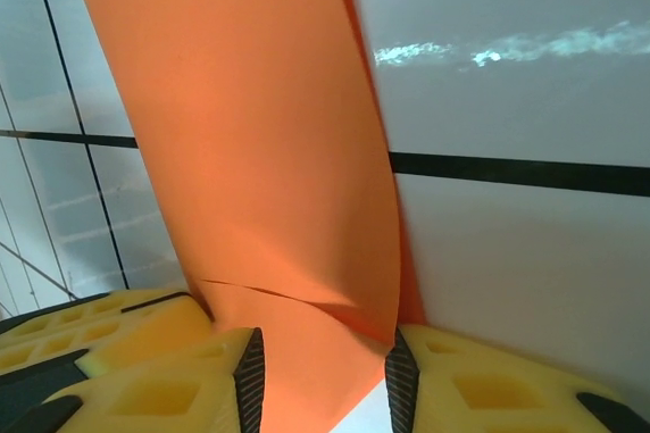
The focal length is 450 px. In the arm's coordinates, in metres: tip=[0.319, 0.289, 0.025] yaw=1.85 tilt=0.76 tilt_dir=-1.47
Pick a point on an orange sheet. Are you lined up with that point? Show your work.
Orange sheet: at (216, 2)
Going straight down, the gripper lands at: (359, 323)
Gap right in the image ≈ -0.037 m
Gap up in the image ≈ 0.068 m
Image right, in the arm's axes = (cos(yaw), sin(yaw)) = (cos(1.85), sin(1.85)) = (-0.276, 0.961)
Image up, in the arm's axes = (-sin(yaw), cos(yaw)) = (-0.961, -0.276)
Move = gap right · image right + gap up · image up = -0.037 · (-0.276, 0.961) + 0.068 · (-0.961, -0.276) = (-0.055, -0.054) m
New position = tip + move = (0.319, 0.289) + (-0.055, -0.054) = (0.264, 0.235) m
Distance to move = √((-0.055)² + (-0.054)²) = 0.077 m
Lined up (within 0.02 m)? 0.077 ≥ 0.02, so no
